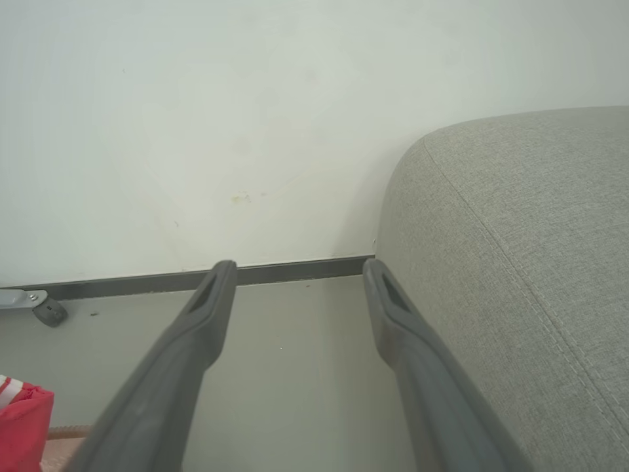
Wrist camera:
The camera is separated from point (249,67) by 16.4 in.
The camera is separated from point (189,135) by 18.4 in.
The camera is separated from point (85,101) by 17.0 in.
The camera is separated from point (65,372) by 20.6 in.
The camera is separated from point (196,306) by 3.5 in.
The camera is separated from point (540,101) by 17.5 in.
